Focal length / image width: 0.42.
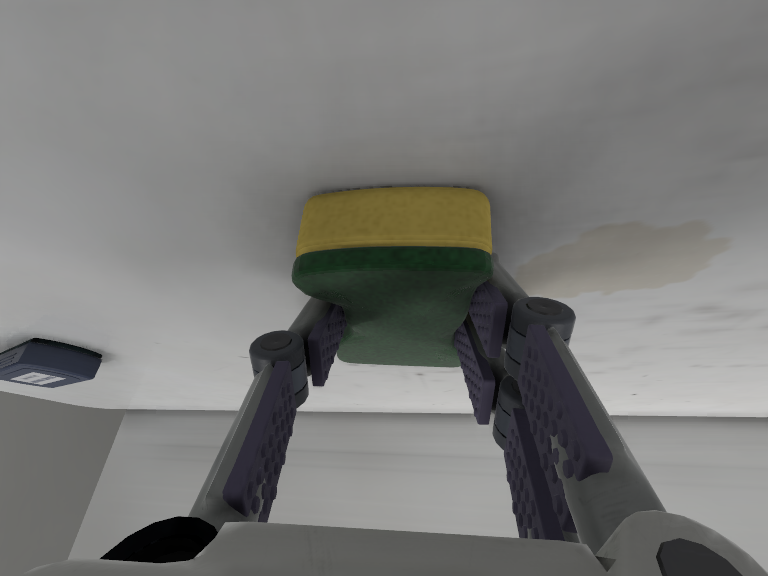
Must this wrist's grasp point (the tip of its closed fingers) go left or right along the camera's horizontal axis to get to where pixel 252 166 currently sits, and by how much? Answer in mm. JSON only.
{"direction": "left", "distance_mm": 49}

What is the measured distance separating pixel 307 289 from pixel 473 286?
2.04 inches

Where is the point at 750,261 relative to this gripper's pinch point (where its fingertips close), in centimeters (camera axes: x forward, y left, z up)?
(0.8, -14.1, 2.2)

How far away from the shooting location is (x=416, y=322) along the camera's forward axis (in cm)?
12.7

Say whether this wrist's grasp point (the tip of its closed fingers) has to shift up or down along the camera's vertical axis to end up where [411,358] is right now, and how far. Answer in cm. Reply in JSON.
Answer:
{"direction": "down", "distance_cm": 2.3}

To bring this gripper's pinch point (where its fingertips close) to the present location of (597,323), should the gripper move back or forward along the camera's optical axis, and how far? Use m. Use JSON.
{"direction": "forward", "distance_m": 0.067}

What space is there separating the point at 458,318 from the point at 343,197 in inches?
2.33

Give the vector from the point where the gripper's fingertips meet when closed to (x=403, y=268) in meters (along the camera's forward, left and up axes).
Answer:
(-0.034, 0.002, 0.017)

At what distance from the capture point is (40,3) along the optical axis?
0.071 m

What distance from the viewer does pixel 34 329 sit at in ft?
0.828

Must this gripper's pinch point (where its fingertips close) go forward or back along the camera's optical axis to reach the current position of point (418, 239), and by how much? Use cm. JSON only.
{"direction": "back", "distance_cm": 3.1}

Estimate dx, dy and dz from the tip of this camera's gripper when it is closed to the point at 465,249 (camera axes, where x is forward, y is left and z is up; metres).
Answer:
(-0.033, -0.016, 0.023)

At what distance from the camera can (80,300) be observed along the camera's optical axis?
20.3cm

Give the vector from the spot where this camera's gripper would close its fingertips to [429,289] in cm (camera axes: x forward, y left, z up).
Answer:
(-2.5, -0.7, 1.1)

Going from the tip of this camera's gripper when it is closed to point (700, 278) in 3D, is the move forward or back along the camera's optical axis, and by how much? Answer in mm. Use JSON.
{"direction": "forward", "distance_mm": 21}

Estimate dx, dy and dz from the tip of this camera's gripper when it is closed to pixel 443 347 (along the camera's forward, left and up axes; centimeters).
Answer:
(2.3, -1.9, -1.5)

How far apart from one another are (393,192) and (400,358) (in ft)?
0.289

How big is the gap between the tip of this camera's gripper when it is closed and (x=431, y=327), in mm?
12

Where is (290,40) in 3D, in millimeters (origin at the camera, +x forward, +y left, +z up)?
(75, 21, 55)

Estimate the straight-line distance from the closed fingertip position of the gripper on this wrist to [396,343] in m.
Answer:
0.023
